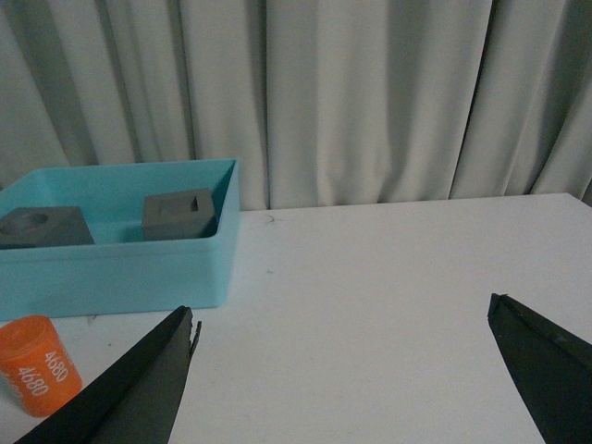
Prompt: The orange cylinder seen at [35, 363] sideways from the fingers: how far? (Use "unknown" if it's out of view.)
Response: left: 22.1 centimetres

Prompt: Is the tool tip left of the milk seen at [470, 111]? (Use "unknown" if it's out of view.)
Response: unknown

